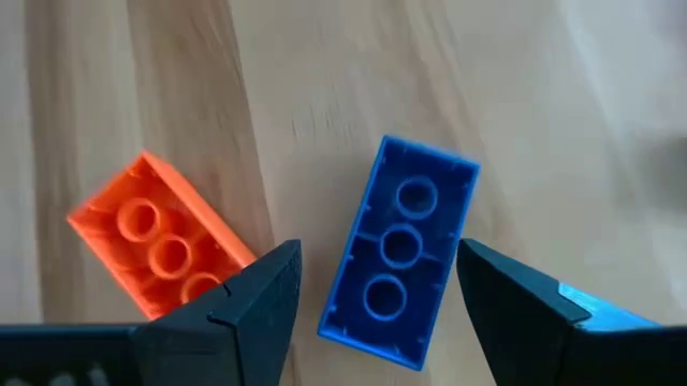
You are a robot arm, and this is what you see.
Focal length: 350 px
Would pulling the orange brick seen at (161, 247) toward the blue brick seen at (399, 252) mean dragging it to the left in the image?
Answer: No
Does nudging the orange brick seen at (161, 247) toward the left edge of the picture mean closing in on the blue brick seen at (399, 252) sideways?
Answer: No
